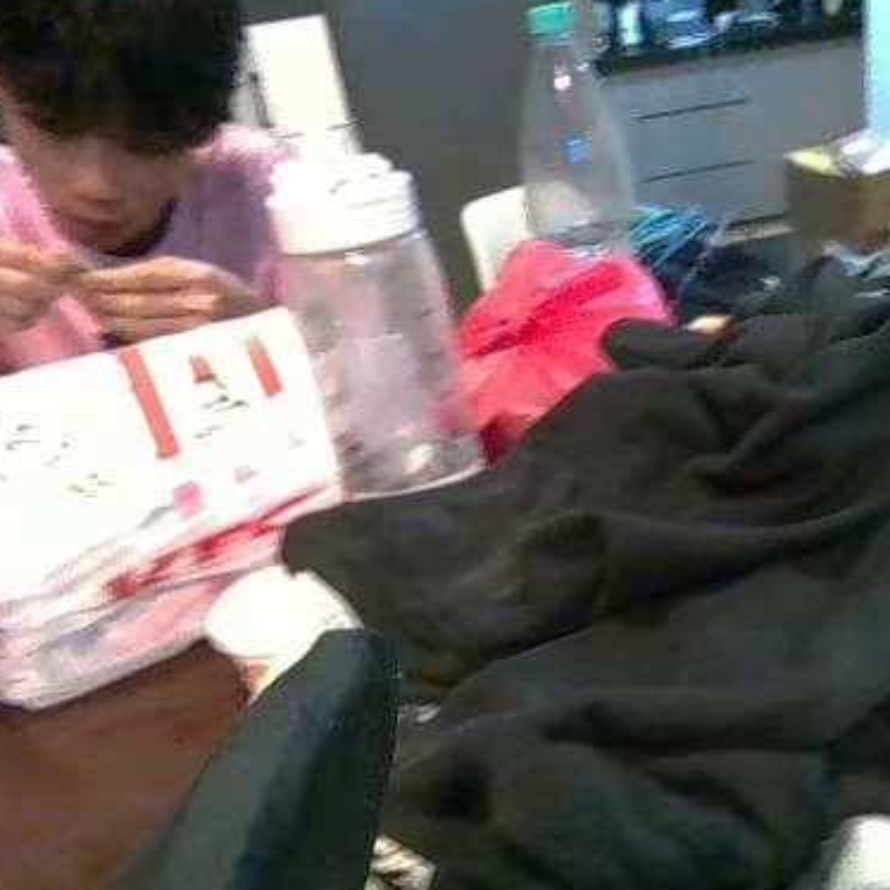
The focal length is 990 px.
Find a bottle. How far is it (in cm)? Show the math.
Position in the image: (574, 163)
Edge pixels: (521, 136), (613, 123)
Apparent span = sqrt((613 - 521)^2 + (136 - 123)^2) = 93 px
Real span ≈ 6.4 cm
Depth = focal length * real span / apparent span = 990 * 6.4 / 93 = 68.1 cm
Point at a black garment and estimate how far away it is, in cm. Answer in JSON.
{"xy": [674, 617], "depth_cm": 29.4}
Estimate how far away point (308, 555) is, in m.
0.37
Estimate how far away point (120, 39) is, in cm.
69.7
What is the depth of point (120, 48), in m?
0.70
